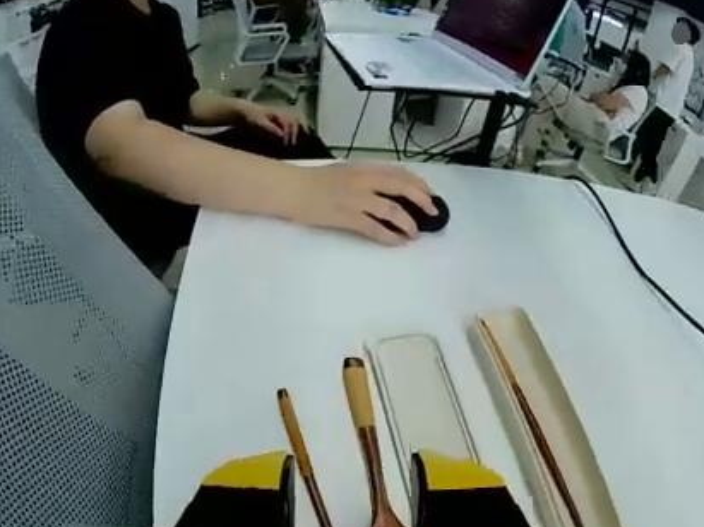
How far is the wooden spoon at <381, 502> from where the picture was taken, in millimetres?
The camera is separated from the wooden spoon at <381, 502> by 187 millimetres.
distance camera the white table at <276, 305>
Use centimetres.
Looking through the camera, the white table at <276, 305> is about 29.6 centimetres away.
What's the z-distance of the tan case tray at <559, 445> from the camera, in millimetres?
The tan case tray at <559, 445> is at a depth of 209 millimetres.
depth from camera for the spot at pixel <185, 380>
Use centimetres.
The distance from the camera to the spot at pixel <185, 380> is 23.8 centimetres.
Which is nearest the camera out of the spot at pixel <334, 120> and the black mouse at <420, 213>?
Weighing the spot at pixel <334, 120> against the black mouse at <420, 213> for camera distance, the nearer is the black mouse at <420, 213>.
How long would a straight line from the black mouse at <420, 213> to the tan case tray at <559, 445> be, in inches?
Measured point to point, the black mouse at <420, 213> and the tan case tray at <559, 445> are 10.1 inches apart.
